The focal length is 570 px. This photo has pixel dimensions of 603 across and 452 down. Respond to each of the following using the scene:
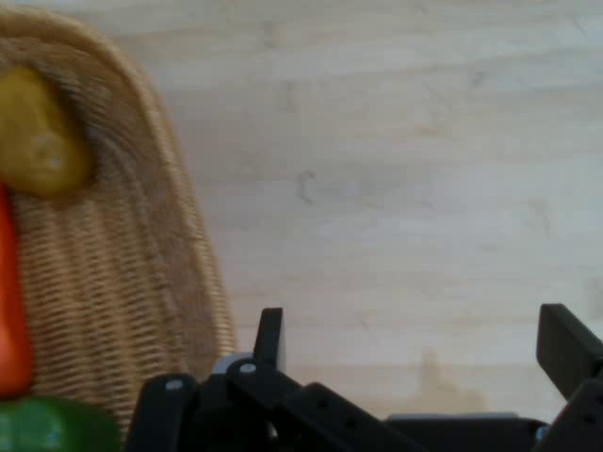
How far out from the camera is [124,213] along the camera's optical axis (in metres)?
0.38

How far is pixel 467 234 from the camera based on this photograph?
0.36 metres

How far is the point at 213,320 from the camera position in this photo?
0.975ft

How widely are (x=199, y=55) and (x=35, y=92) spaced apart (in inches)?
4.64

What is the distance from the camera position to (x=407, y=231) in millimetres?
366

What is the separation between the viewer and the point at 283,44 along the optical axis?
0.41 meters

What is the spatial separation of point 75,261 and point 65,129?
0.09 meters

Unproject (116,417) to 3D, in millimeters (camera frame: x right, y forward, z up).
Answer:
(-115, 356, -119)

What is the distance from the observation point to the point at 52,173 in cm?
34.9

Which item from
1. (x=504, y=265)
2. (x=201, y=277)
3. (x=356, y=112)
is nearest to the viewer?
(x=201, y=277)

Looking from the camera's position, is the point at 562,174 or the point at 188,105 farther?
the point at 188,105

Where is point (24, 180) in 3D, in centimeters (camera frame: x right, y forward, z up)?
(-16.9, 35.1, 2.8)

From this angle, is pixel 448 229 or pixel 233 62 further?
pixel 233 62

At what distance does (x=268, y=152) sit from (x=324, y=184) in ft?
0.15

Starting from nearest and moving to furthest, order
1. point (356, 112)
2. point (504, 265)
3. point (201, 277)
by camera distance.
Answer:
point (201, 277) < point (504, 265) < point (356, 112)

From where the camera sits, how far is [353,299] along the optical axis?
36.1 centimetres

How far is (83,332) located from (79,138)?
0.12m

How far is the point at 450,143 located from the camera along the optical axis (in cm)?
37.4

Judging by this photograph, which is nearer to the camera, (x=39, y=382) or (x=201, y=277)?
(x=201, y=277)

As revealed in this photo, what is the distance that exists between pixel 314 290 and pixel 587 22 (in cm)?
25.4

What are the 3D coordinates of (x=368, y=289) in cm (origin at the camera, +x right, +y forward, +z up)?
(4.2, 36.1, -4.1)

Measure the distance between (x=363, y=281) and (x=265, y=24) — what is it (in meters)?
0.20

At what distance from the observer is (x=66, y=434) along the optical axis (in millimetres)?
307
